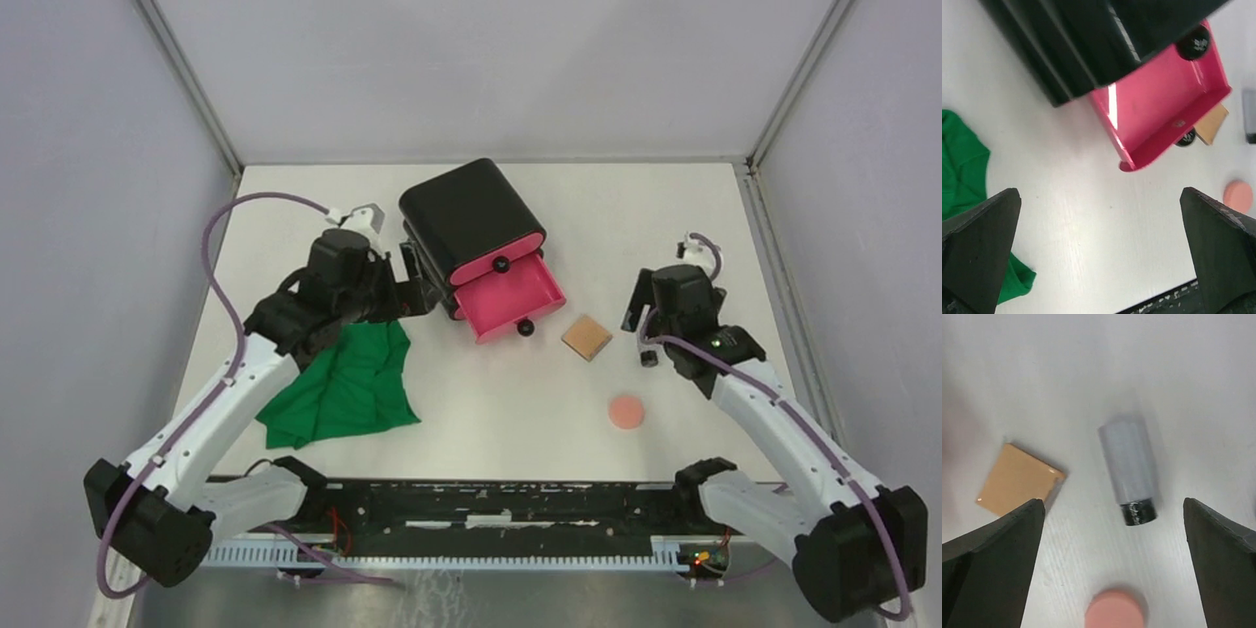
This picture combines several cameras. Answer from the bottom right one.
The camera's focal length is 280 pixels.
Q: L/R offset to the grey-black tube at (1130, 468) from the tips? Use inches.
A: 0.6 in to the right.
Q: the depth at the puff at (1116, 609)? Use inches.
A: ~10.2 in.
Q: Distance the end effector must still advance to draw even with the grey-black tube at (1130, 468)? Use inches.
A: ~2.9 in.
